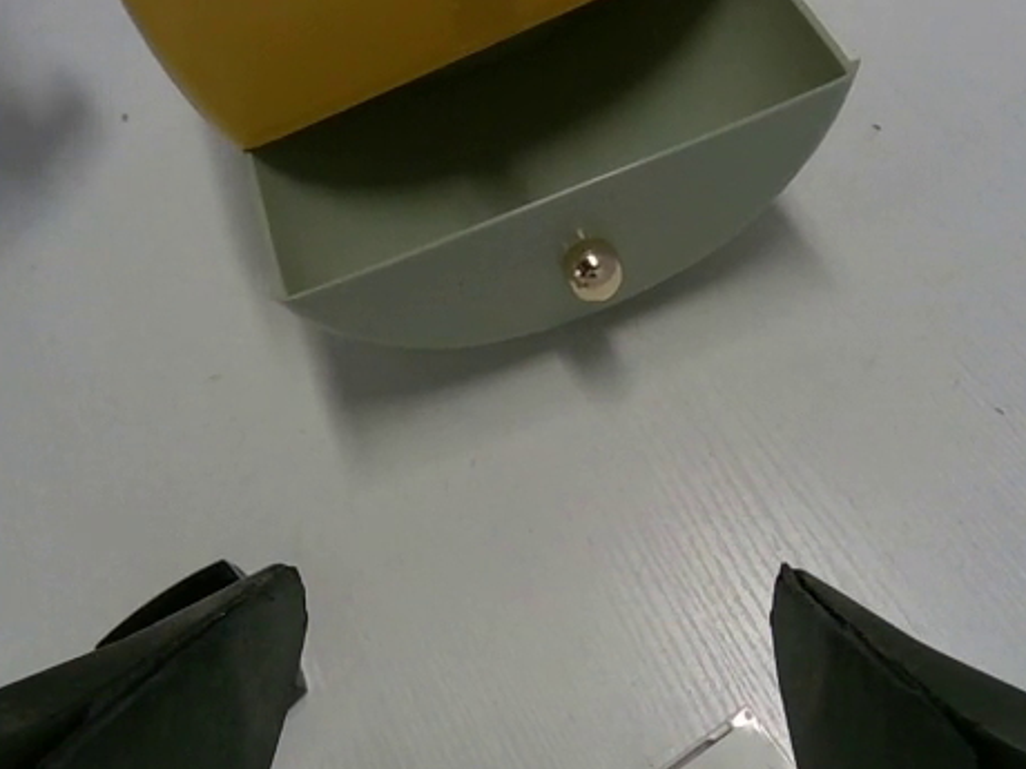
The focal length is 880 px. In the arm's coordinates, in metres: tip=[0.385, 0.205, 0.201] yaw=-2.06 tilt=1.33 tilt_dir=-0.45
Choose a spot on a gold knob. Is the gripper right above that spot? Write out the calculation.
Gold knob: at (589, 266)
Spot straight below the gripper: (627, 756)
Error right in the image ≈ -0.006 m
Error up in the image ≈ 0.166 m
Image right, in the arm's axes = (cos(yaw), sin(yaw)) = (cos(-2.06), sin(-2.06)) = (-0.470, -0.883)
Image up, in the arm's axes = (-sin(yaw), cos(yaw)) = (0.883, -0.470)
Move = error right * image right + error up * image up = -0.006 * (-0.470, -0.883) + 0.166 * (0.883, -0.470) = (0.149, -0.073) m
Target = tip + move = (0.385, 0.205) + (0.149, -0.073) = (0.534, 0.132) m
Distance to move = sqrt(0.149^2 + (-0.073)^2) = 0.166 m
Lined up (within 0.02 m)? 0.166 >= 0.02, so no
